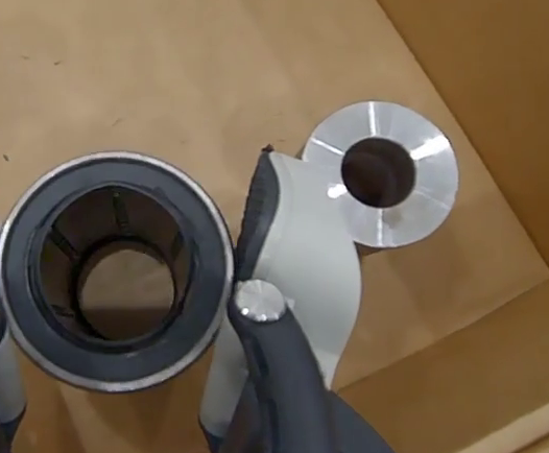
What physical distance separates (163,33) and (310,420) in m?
0.153

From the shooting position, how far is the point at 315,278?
101mm

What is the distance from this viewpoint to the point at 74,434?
0.158 metres

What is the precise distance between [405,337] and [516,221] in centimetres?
5.5

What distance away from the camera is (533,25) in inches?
5.98

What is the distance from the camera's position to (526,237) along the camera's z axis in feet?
0.631

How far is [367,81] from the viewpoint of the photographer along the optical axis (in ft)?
0.628

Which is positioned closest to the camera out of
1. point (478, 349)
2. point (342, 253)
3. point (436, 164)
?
point (342, 253)

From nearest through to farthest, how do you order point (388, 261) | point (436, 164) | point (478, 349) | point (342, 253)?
point (342, 253)
point (436, 164)
point (478, 349)
point (388, 261)

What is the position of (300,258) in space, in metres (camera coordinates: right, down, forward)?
(0.004, 0.006, 0.102)

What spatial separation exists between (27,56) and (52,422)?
0.439 ft

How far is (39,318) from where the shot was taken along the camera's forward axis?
0.311 ft

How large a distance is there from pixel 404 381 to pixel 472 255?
2.09 inches

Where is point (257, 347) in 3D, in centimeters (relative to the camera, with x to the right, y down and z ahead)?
(-0.4, 2.0, 8.5)

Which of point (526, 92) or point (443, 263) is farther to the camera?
point (443, 263)

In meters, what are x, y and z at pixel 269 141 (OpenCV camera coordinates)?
(-0.003, -0.030, 0.183)

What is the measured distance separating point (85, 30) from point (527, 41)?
0.477 ft

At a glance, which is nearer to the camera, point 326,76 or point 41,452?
point 41,452

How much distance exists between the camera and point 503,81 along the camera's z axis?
0.556ft

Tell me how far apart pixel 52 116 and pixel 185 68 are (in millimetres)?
53

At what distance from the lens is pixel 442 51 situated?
18.3cm

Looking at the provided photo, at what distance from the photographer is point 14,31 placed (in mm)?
172

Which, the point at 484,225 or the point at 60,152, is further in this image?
the point at 484,225
